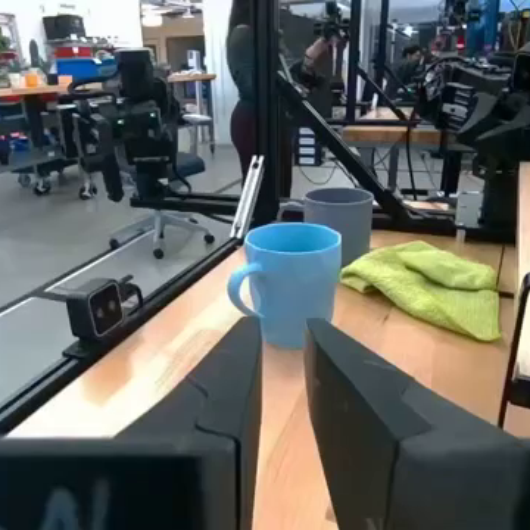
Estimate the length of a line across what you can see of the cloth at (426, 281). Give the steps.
True span ≈ 15.3 cm
Edges: (361, 257), (498, 309)
Apparent span = sqrt((498 - 361)^2 + (309 - 257)^2) = 147 px
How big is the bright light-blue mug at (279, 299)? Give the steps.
True span ≈ 12.1 cm
Edges: (272, 343), (292, 223)
Apparent span = sqrt((292 - 272)^2 + (343 - 223)^2) = 122 px
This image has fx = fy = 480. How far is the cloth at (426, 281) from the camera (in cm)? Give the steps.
Distance = focal length * true span / apparent span = 480 * 15.3 / 147 = 50.0 cm
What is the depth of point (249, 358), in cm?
8.7
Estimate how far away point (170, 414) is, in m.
0.066
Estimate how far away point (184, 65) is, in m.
4.437
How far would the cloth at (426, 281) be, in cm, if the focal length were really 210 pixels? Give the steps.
Distance = focal length * true span / apparent span = 210 * 15.3 / 147 = 21.9 cm
